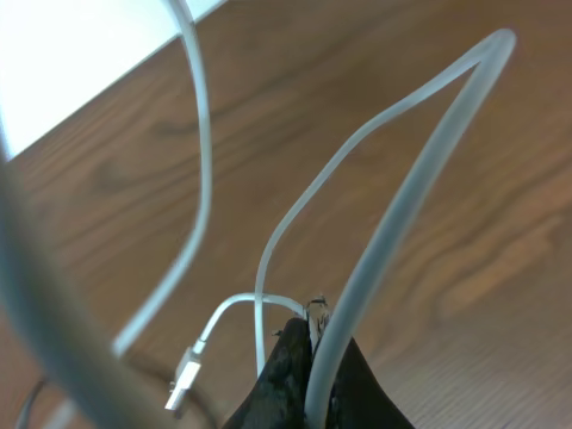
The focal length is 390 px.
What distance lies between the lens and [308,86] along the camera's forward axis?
34.5 cm

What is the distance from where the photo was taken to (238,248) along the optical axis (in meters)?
0.338

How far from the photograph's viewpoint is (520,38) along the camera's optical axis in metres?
0.311

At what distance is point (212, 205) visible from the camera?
348 mm

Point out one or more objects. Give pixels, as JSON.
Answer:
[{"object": "white cable", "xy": [406, 204]}]

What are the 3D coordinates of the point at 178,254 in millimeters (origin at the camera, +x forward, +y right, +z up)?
(349, -95, -35)

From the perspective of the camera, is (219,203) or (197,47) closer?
(219,203)

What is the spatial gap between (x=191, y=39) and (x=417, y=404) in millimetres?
379

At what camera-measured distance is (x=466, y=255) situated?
0.975 feet

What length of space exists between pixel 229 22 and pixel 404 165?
217 millimetres

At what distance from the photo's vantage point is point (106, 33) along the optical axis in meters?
0.342

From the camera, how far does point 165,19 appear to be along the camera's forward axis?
1.190 feet

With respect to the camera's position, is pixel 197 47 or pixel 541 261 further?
pixel 197 47

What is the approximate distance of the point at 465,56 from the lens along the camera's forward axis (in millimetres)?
319

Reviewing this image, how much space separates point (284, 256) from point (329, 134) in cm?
11.3

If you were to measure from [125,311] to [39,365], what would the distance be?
96mm

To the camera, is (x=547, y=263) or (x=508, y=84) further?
(x=508, y=84)

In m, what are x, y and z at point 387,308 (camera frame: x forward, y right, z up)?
(0.305, 0.082, -0.075)
